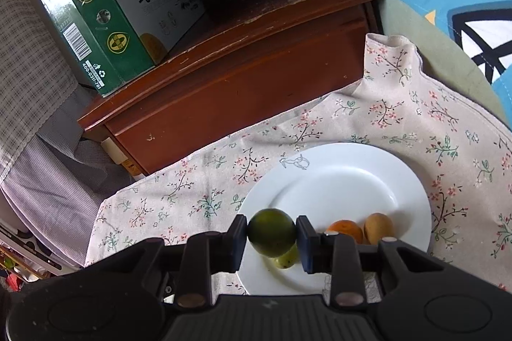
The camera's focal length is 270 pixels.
Query: Which way does the green carton at (107, 20) travel if it's shoved inward, toward the photo's middle, right or left?
Result: right
Query: As a diptych made by cutting this image in two, which panel omits the part of the green carton at (107, 20), left or right?
Result: right
